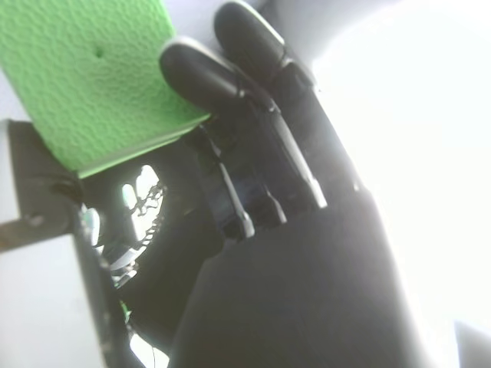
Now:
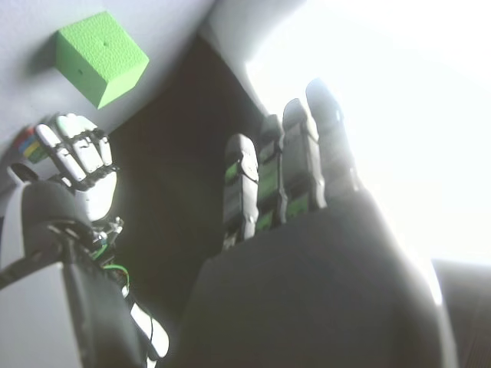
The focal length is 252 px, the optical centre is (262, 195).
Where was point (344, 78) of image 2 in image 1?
[451, 104]
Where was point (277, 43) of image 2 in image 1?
[362, 42]
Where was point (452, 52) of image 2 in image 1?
out of view
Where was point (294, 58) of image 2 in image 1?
[382, 66]
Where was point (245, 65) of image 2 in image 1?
[309, 65]
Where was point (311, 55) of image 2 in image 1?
[409, 65]
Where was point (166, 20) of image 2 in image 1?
out of view
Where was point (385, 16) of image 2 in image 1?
out of view
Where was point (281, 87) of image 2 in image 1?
[353, 98]
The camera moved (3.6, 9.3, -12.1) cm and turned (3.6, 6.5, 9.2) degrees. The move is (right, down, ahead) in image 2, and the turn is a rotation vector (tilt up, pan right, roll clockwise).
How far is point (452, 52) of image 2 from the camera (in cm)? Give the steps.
Same point in image 1: out of view, so can't triangulate
Depth by eye ≈ 39.5 cm
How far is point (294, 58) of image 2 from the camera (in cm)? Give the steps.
Same point in image 1: (382, 66)
Lens distortion: small
With the camera's turn undone = (382, 66) rotated by (-3.6, -6.5, -9.2) degrees = (327, 76)
Disparity in x = 327 − 294 = 33 px
Pixels from centre = 327 − 262 = 65 px
Depth = (focal length × move right − pixels from centre × move ahead) ÷ disparity = (252 × 3.6 − 65 × (-12.1)) ÷ 33 = (907.2 − (-786.5)) ÷ 33 = 1693.7 ÷ 33 = 51.3 cm
